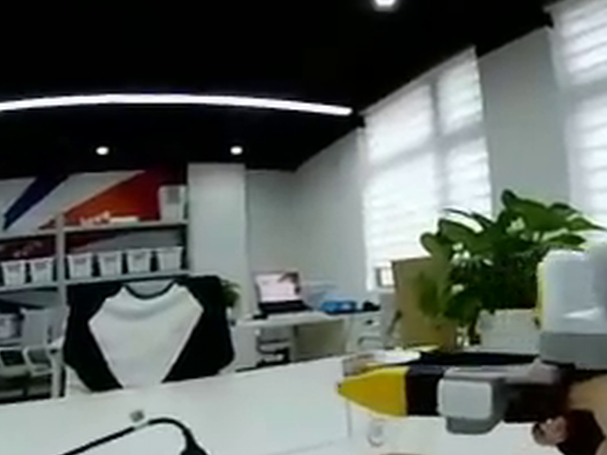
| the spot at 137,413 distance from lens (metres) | 0.5 |
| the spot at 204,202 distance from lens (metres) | 5.4 |
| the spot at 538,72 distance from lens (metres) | 2.6 |
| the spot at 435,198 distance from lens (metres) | 3.6 |
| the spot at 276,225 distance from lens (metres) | 5.7 |
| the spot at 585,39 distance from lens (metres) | 2.3 |
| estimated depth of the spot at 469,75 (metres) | 3.2 |
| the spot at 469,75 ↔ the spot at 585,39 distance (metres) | 1.0 |
